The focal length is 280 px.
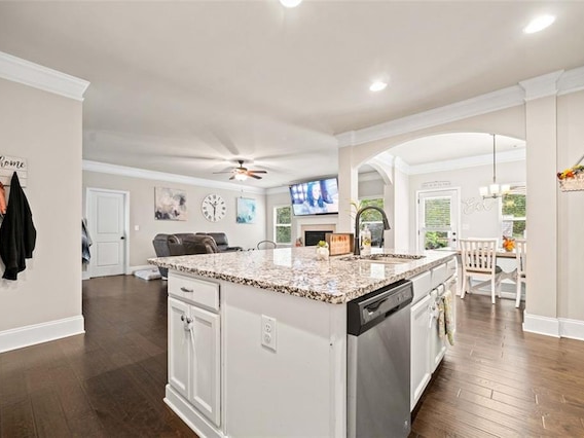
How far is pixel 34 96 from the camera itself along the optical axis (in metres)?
2.58

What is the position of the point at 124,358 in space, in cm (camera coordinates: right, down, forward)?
(-138, 115, 231)

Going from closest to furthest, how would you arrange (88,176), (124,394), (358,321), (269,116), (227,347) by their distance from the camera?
1. (358,321)
2. (227,347)
3. (124,394)
4. (269,116)
5. (88,176)

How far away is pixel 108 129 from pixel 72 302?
2.58 meters

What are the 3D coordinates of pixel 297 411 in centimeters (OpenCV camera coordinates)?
(2, 73, 107)

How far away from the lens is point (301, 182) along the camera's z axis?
8.67 metres

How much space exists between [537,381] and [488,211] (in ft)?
14.6

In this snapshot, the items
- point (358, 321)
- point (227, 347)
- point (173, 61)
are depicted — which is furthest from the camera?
point (173, 61)

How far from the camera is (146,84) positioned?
9.42 ft

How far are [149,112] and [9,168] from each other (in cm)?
158

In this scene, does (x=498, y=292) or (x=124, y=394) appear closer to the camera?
(x=124, y=394)

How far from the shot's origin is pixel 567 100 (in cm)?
289

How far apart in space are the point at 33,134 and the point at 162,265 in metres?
2.13

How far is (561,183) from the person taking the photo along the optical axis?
2.84 meters

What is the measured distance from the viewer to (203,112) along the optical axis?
356cm

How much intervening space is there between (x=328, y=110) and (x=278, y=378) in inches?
126

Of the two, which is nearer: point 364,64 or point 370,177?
point 364,64

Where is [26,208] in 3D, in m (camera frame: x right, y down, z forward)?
(-2.35, -0.10, 2.45)

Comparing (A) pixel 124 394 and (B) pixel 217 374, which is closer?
(B) pixel 217 374

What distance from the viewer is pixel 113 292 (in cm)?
464

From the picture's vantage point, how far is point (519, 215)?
17.7 feet

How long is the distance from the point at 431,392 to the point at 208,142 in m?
4.44

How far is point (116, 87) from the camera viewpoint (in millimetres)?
2931
